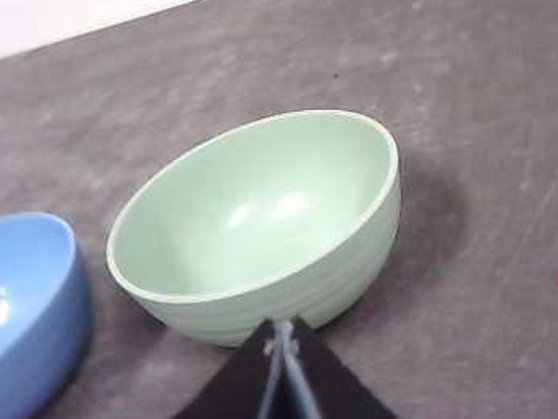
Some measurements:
> How far is point [424, 402] from me, looking through this camera? Use a full sentence.
From where the picture was taken, point [424, 402] is about 10.7 inches away.
> Depth estimate for point [337, 209], please. Use a full sentence.
Along the camera's viewing axis, point [337, 209] is 14.3 inches out.
> What's the extra depth of point [62, 49] beyond point [333, 325]? Use a full sentence.
Seen from the camera, point [62, 49] lies further off than point [333, 325] by about 20.3 inches.
> Which is closest to the camera between point [101, 398] and point [94, 292]? Use a full sentence.
The nearer to the camera, of point [101, 398] and point [94, 292], is point [101, 398].
